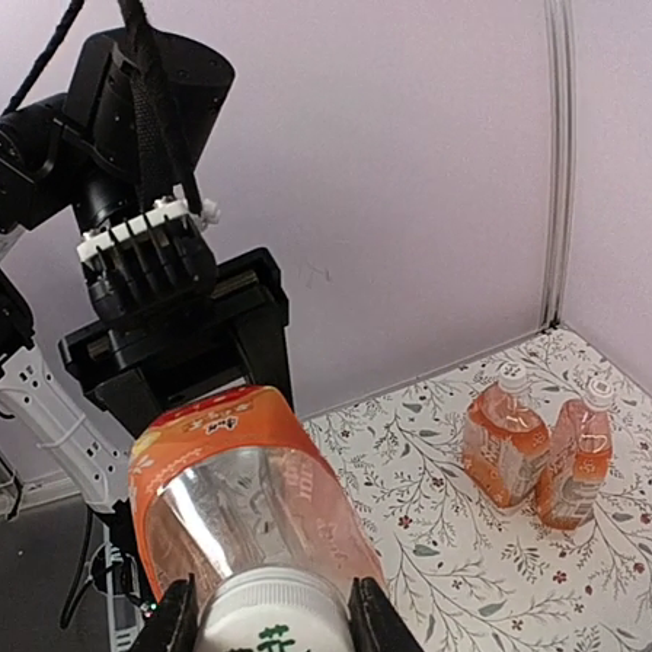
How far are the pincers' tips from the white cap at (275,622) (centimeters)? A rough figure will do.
2 cm.

